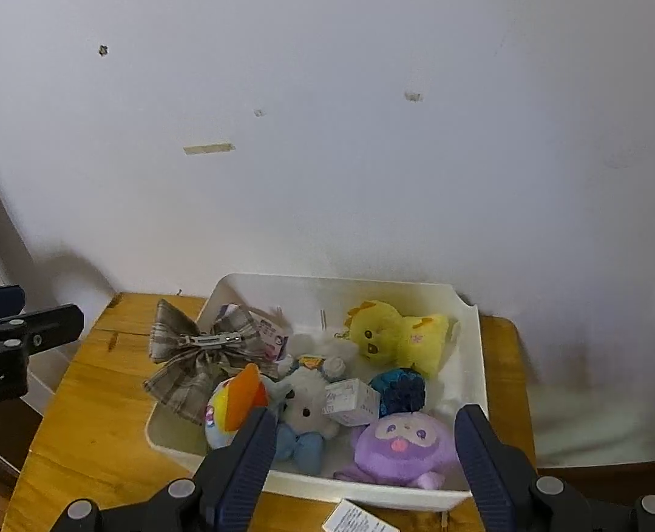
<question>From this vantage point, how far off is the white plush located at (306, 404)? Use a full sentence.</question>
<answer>In camera coordinates, the white plush located at (306, 404) has a depth of 328 mm.</answer>
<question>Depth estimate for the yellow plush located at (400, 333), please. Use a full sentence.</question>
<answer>The distance between the camera and the yellow plush located at (400, 333) comes out to 383 mm.</answer>
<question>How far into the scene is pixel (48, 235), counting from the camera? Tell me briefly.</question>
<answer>Looking through the camera, pixel (48, 235) is about 506 mm away.</answer>
